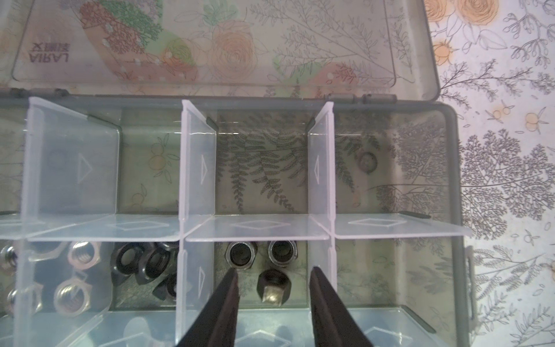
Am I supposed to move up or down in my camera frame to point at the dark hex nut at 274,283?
Down.
